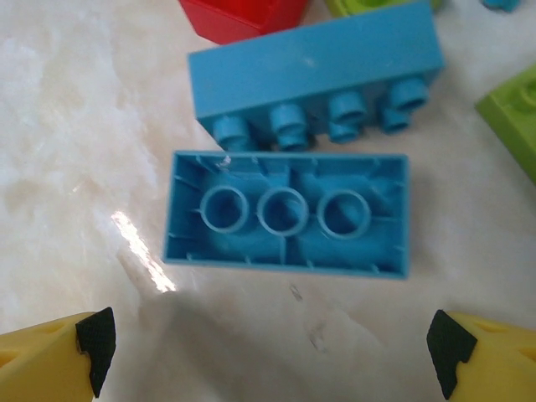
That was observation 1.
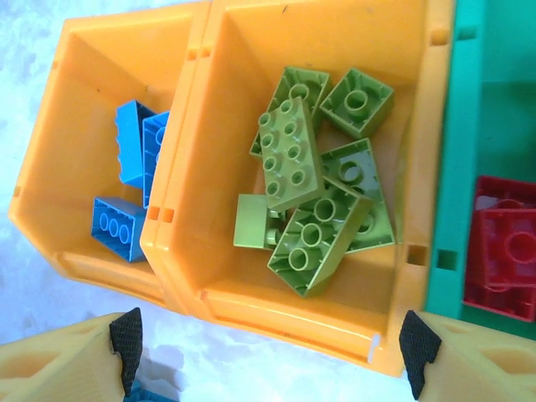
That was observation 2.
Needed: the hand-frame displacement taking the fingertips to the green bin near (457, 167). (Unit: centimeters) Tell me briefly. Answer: About 7.0 cm right, 3.2 cm up and 4.7 cm forward.
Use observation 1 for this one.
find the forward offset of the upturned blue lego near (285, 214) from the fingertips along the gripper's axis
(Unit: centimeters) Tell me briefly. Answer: Looks like 1.9 cm.
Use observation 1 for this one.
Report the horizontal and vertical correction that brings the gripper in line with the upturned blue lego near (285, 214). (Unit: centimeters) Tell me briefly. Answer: Roughly 0.5 cm right and 2.7 cm up.
